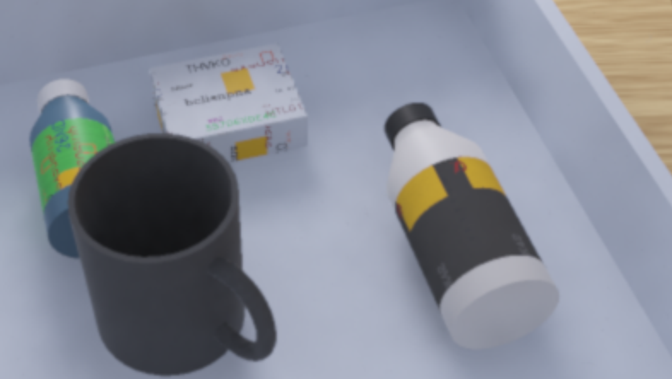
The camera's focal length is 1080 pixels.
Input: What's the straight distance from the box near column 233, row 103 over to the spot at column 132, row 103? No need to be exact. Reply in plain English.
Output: Around 8 cm, point to point.
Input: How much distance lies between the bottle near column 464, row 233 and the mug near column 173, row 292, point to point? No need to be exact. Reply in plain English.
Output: 15 cm or so.
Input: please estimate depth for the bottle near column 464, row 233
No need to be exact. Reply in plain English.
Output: About 54 cm.
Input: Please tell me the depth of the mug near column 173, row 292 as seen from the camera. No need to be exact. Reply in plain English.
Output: It's 49 cm away.
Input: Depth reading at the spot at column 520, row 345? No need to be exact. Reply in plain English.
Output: About 56 cm.
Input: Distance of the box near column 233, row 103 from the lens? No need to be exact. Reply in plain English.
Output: The camera is 64 cm from the box near column 233, row 103.
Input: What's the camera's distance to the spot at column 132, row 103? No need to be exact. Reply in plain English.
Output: Looks like 67 cm.
